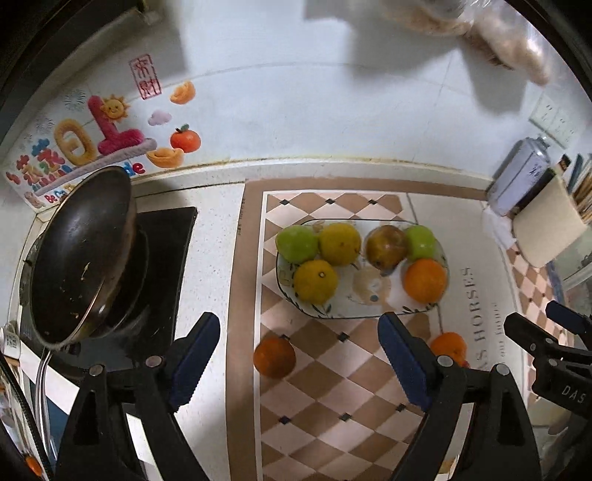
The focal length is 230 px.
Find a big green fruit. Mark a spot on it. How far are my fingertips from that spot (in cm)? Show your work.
Where the fingertips would meet: at (297, 310), depth ~ 13.1 cm
Big green fruit: at (296, 242), depth ~ 30.3 cm
Forward = object depth - fingertip depth = 30.3 - 13.1 = 17.2 cm
Right of the fingertips ~ -0.1 cm
Down from the fingertips ~ -4.6 cm
Distance = sqrt(forward**2 + right**2 + down**2) = sqrt(17.2**2 + (-0.1)**2 + (-4.6)**2) = 17.8 cm
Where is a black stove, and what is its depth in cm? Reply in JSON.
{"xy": [138, 328], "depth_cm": 30.0}
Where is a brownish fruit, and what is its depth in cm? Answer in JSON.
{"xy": [385, 242], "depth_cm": 30.3}
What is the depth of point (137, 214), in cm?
41.2
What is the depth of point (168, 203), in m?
0.428
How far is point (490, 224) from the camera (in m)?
0.377
